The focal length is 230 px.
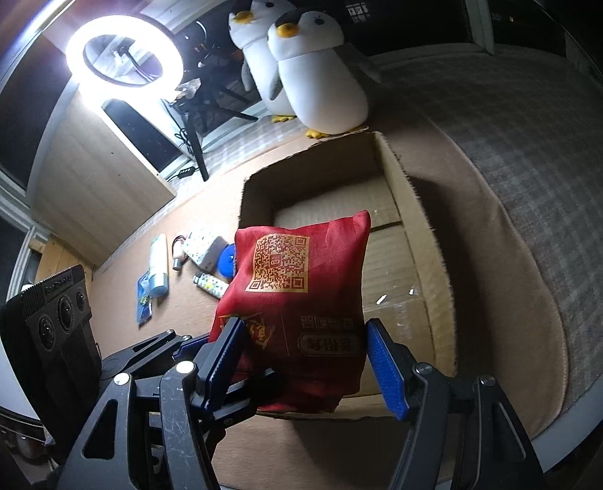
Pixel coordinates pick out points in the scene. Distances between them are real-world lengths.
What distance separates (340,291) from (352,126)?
29.0 centimetres

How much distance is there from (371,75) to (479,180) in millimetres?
194

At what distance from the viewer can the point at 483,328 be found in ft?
0.52

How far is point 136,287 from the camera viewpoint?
1.416ft

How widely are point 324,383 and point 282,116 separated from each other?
485 mm

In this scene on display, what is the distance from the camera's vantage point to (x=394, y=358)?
0.08m

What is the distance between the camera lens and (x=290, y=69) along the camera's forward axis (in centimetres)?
23.4

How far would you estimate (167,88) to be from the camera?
0.939ft

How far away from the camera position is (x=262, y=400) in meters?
0.10

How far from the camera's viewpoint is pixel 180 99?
33.9cm

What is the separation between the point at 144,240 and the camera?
1.620ft

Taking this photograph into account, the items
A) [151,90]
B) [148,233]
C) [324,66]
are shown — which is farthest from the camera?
[148,233]

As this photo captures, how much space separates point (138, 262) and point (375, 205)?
0.54m

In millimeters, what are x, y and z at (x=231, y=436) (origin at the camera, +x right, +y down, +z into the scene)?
(-87, 213, 215)

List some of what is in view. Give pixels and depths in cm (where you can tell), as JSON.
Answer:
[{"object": "white tube", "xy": [158, 264], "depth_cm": 37.1}, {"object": "box", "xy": [410, 211], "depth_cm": 19.3}, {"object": "bag", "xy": [297, 302], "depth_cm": 11.2}, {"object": "ring light", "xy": [124, 48]}]

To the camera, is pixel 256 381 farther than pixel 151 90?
No

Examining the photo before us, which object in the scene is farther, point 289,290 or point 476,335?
point 476,335

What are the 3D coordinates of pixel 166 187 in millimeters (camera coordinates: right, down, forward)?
(-334, -180, 477)
